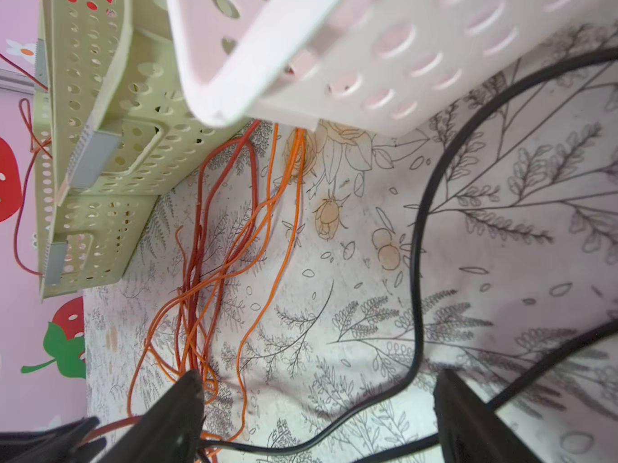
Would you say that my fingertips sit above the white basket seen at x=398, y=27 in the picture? No.
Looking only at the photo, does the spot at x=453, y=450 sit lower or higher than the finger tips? The spot at x=453, y=450 is lower in the photo.
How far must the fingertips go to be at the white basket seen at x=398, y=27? From the end effector fingertips to the white basket seen at x=398, y=27 it is 93 mm.
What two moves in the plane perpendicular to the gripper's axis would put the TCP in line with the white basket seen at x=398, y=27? To line the gripper up with the white basket seen at x=398, y=27 in its own frame, it should move 17 mm to the right and 91 mm up.
